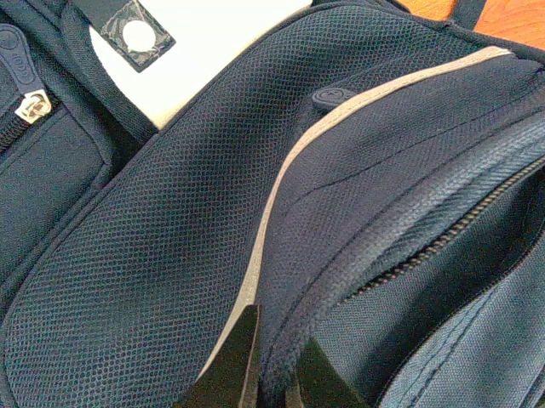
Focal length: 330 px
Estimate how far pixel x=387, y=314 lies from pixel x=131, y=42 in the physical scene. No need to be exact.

0.18 m

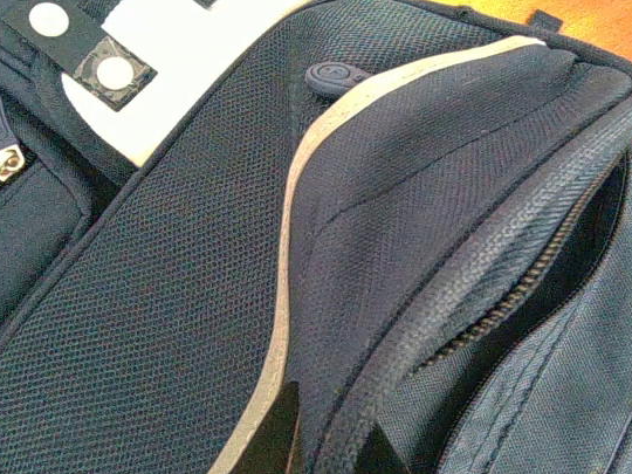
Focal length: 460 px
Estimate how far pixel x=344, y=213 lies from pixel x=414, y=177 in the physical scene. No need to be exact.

0.02 m

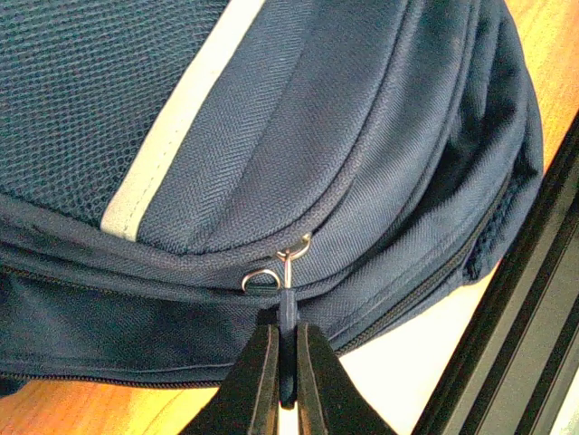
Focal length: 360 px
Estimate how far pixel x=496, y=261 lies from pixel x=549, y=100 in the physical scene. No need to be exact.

0.12 m

